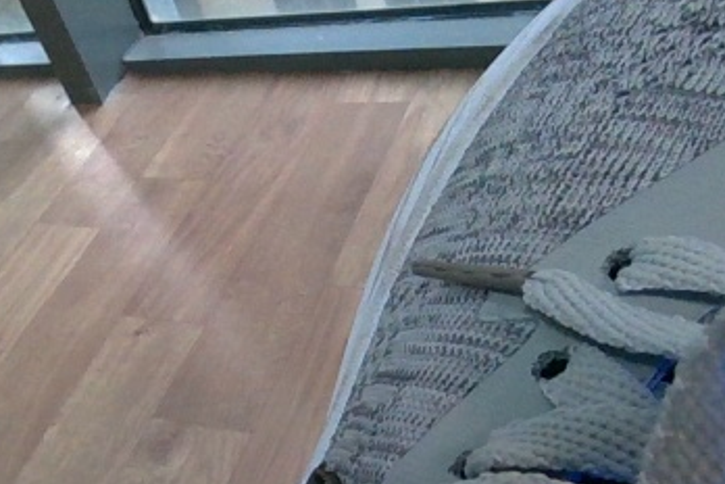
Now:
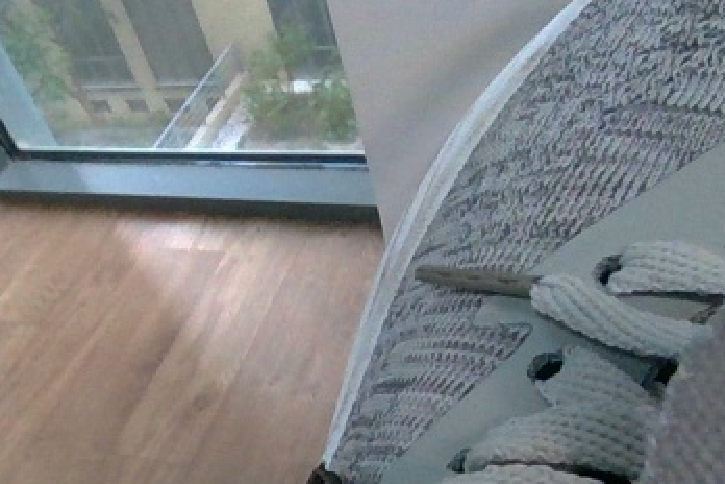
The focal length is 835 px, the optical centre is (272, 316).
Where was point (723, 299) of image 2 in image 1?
on the gripper
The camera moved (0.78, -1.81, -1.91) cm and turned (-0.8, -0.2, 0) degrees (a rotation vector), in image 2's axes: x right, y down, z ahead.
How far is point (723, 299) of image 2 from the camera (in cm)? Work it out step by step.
In image 1: it moves with the camera, so can't triangulate
Estimated depth ≈ 7.8 cm
